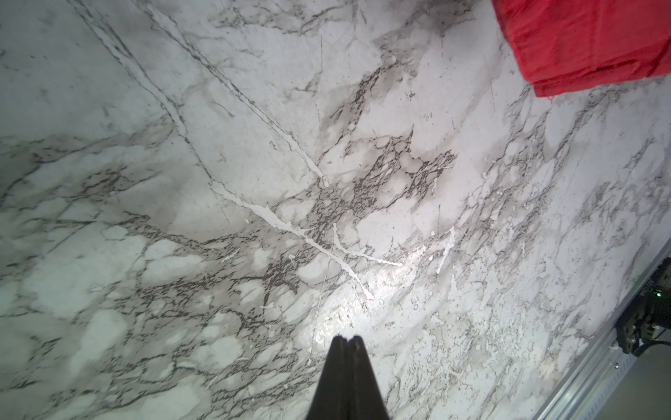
**Question:** Find which of the spot at [250, 364] and the spot at [535, 367] lies farther from the camera.
**Answer:** The spot at [535, 367]

**Question:** The spot at [91, 294] — depth? Use cm.
**Answer:** 13.9cm

**Question:** depth from camera for the spot at [142, 275]
Use cm.
**Answer:** 14.7cm

**Question:** What's the depth of the spot at [103, 38] in this frame? Use cm.
**Answer:** 12.9cm

**Question:** how far the spot at [535, 367] from the spot at [142, 275]
Use cm.
**Answer:** 46.0cm

